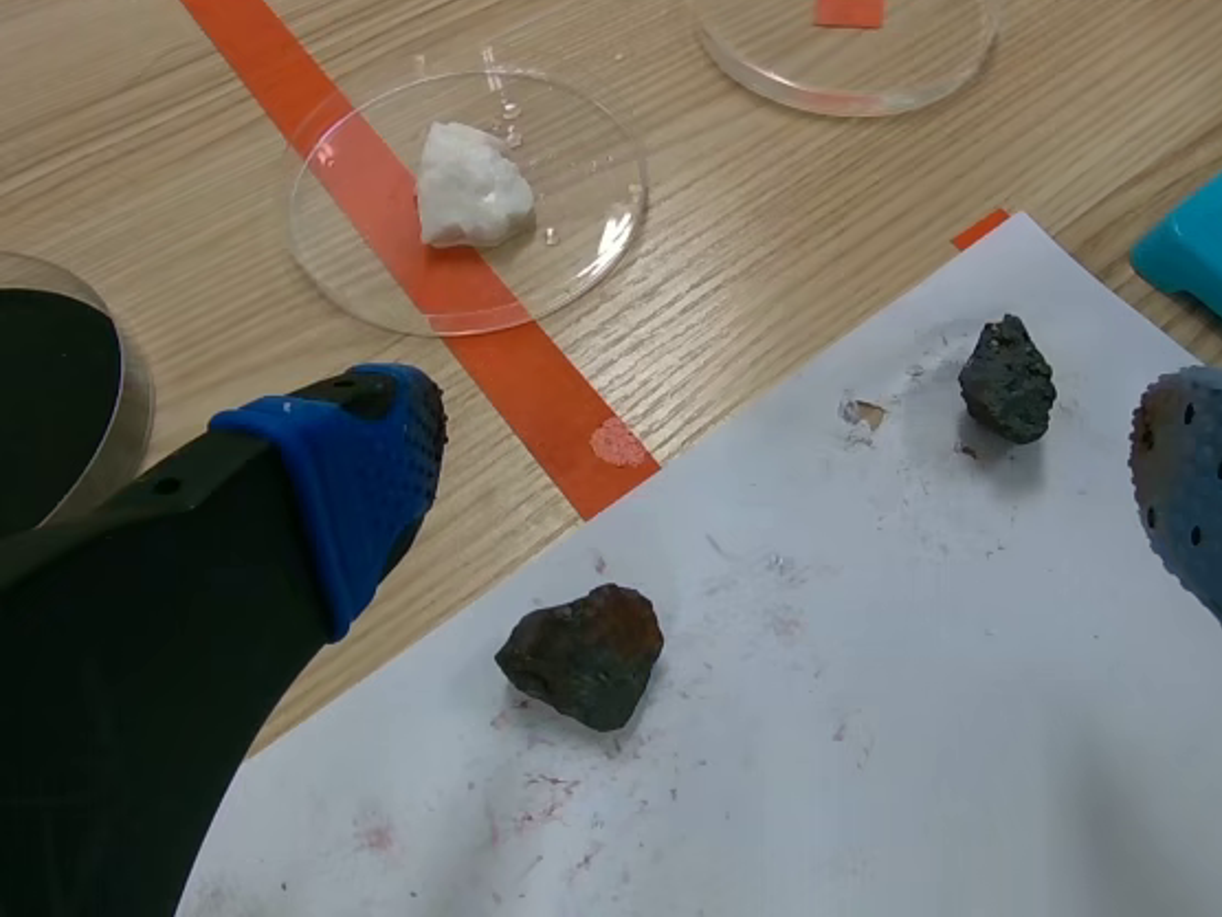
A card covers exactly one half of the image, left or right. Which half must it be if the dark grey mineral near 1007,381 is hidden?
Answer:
right
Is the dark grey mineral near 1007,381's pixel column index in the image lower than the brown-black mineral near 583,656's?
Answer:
no
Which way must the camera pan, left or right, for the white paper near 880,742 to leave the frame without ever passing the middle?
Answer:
left
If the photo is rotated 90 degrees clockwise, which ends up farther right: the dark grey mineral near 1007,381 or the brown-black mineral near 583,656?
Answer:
the dark grey mineral
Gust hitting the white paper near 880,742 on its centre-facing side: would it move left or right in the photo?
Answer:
right
